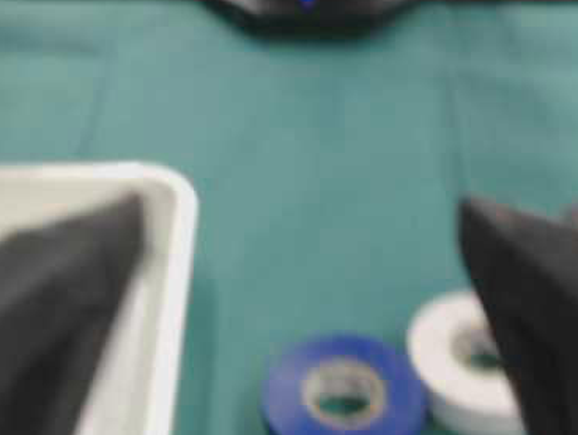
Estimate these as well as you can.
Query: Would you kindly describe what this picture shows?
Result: Between two dark, blurry gripper fingers, a blue roll and a white roll that look like tape sit on a green surface, with a white tray on the left and part of a dark object at the top.
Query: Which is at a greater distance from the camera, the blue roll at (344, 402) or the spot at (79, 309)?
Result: the blue roll at (344, 402)
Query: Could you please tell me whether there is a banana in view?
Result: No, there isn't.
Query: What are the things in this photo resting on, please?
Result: They are resting on a green, cloth-like surface with visible creases.
